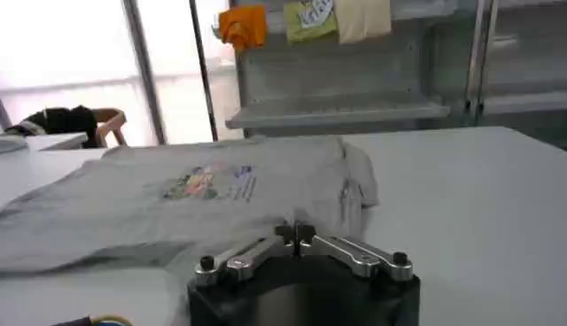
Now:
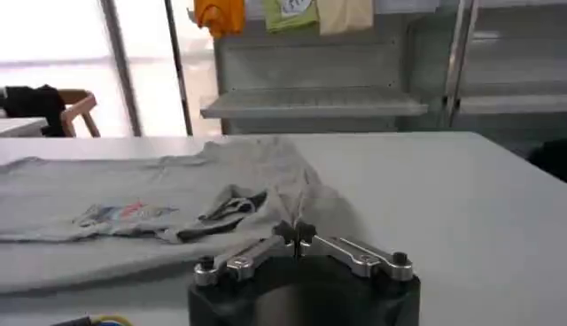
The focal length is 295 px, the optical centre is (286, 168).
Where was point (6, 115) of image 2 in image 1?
[47, 133]
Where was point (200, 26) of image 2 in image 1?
[224, 41]
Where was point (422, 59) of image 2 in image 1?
[441, 63]
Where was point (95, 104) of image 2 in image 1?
[124, 120]
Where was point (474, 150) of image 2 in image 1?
[503, 143]
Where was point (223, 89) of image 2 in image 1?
[245, 102]
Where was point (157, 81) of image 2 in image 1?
[182, 97]
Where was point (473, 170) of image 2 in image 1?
[504, 161]
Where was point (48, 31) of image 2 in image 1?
[83, 56]
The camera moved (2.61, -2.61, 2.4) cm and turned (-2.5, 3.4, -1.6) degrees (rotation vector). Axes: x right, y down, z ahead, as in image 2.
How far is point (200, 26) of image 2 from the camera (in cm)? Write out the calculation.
In image 1: (224, 41)
Lens distortion: small
Without the rotation = (224, 41) rotated by (2.5, -3.4, 1.6) degrees = (208, 21)
Shift in x = 208 - 200 = 8 px, too small to triangulate
Depth by eye ~ 107.7 cm
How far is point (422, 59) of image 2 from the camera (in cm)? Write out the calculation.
In image 1: (441, 63)
Lens distortion: small
Without the rotation = (441, 63) rotated by (2.5, -3.4, 1.6) degrees = (425, 56)
Shift in x = 425 - 422 = 3 px, too small to triangulate
Depth by eye ~ 135.4 cm
